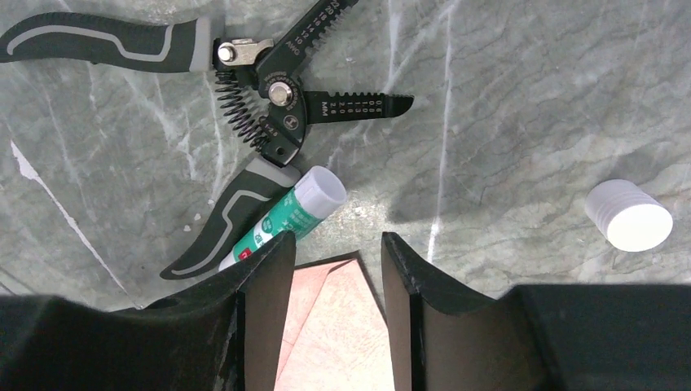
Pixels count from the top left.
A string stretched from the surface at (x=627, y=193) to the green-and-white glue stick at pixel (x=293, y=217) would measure 126 millimetres.
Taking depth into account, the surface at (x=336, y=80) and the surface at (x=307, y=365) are 167 millimetres apart.
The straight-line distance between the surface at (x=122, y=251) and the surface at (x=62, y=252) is 44 millimetres.
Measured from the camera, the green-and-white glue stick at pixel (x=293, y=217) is 146 millimetres away.
